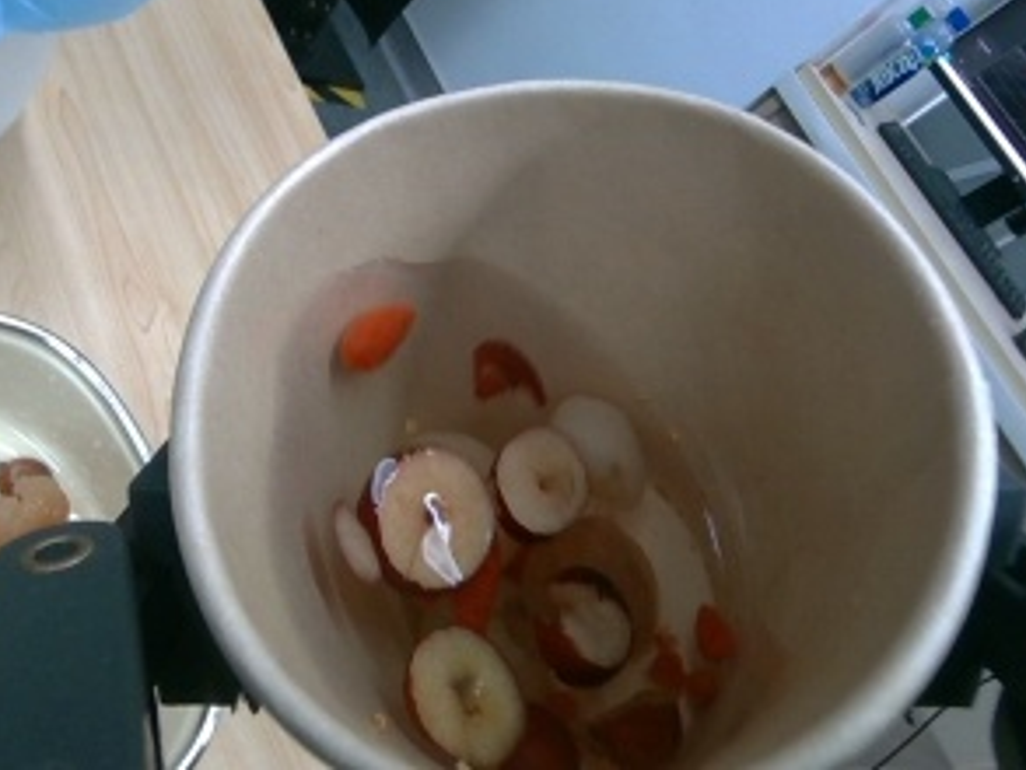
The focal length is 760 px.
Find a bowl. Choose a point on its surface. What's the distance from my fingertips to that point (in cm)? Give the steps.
Where the fingertips would meet: at (534, 394), depth: about 11.2 cm
Bowl: at (604, 229), depth: about 10.9 cm
Forward = object depth - fingertip depth = 10.9 - 11.2 = -0.3 cm
Right of the fingertips: about 1.0 cm
Down from the fingertips: about -2.4 cm
Total distance = sqrt(forward^2 + right^2 + down^2) = sqrt((-0.3)^2 + 1.0^2 + (-2.4)^2) = 2.6 cm
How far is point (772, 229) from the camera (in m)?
0.092
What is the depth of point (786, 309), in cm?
9.4
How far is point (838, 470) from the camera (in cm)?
8.8
